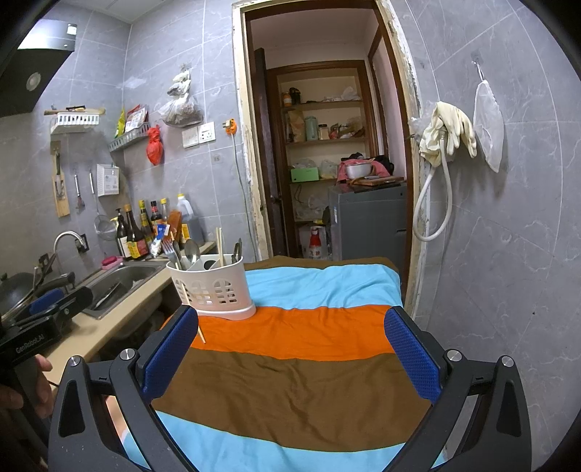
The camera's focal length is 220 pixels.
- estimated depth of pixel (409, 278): 99.0 centimeters.
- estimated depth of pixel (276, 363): 32.2 centimeters.
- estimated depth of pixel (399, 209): 121.0 centimeters.
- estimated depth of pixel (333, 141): 199.8 centimeters.
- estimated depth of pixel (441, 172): 73.9 centimeters.
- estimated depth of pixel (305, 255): 214.7 centimeters.
